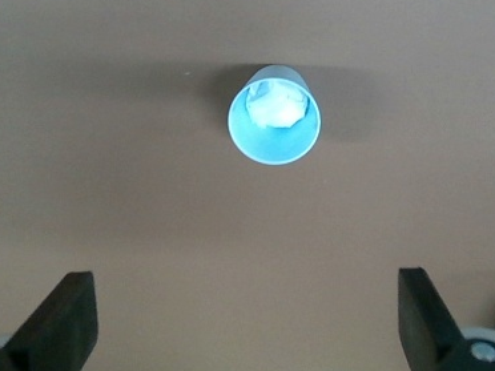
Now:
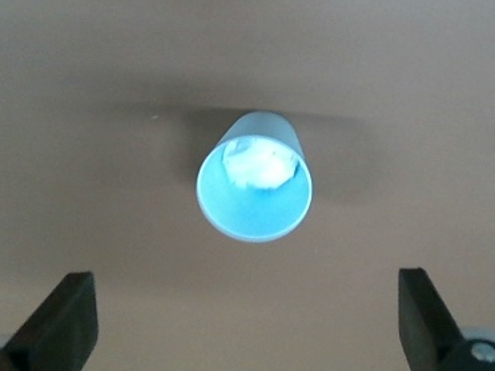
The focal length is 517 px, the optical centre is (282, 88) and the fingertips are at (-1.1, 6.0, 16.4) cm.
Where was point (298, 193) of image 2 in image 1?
[309, 128]
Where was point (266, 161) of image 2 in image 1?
[282, 103]
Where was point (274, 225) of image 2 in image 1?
[291, 153]
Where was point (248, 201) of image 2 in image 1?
[267, 136]
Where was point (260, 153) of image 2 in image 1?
[276, 97]
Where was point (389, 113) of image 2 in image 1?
[381, 63]
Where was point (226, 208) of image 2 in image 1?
[250, 140]
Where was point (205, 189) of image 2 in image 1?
[234, 124]
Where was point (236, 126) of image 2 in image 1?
[255, 76]
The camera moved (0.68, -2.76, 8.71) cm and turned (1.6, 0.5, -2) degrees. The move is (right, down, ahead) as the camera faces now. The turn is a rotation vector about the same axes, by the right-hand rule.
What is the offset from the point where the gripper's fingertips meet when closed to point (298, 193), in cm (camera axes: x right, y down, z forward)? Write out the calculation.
In image 1: (309, 128)
Lens distortion: small
Without the rotation = (309, 128) rotated by (-1.6, -0.5, 2) degrees = (303, 143)
Parallax in y = 143 − 193 = -50 px
Pixels from centre = 143 − 88 = 55 px
Depth = (focal length × move down − pixels from centre × move ahead) / parallax = (517 × (-2.76) − 55 × 8.71) / (-50) = (-1426.92 − 479.05) / (-50) = -1905.97 / (-50) = 38.1 cm
Right of the camera = (x − centre x) × depth / focal length = (298 − 282) × 38.1 / 517 = 1.2 cm
Down from the camera = (y − centre y) × depth / focal length = (193 − 88) × 38.1 / 517 = 7.7 cm
From the fingertips = (right, down, depth) − fingertips = (1.2, 7.7, 38.1) − (-1.1, 6.0, 16.4) = (2.3, 1.7, 21.7) cm
Between the fingers? no
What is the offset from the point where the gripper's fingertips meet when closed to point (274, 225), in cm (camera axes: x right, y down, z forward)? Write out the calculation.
In image 1: (291, 153)
Lens distortion: small
Without the rotation = (291, 153) rotated by (-1.6, -0.5, 2) degrees = (284, 168)
Parallax in y = 168 − 225 = -57 px
Pixels from centre = 168 − 88 = 80 px
Depth = (focal length × move down − pixels from centre × move ahead) / parallax = (517 × (-2.76) − 80 × 8.71) / (-57) = (-1426.92 − 696.8) / (-57) = -2123.72 / (-57) = 37.3 cm
Right of the camera = (x − centre x) × depth / focal length = (274 − 282) × 37.3 / 517 = -0.6 cm
Down from the camera = (y − centre y) × depth / focal length = (225 − 88) × 37.3 / 517 = 9.9 cm
From the fingertips = (right, down, depth) − fingertips = (-0.6, 9.9, 37.3) − (-1.1, 6.0, 16.4) = (0.5, 3.9, 20.9) cm
Between the fingers? no
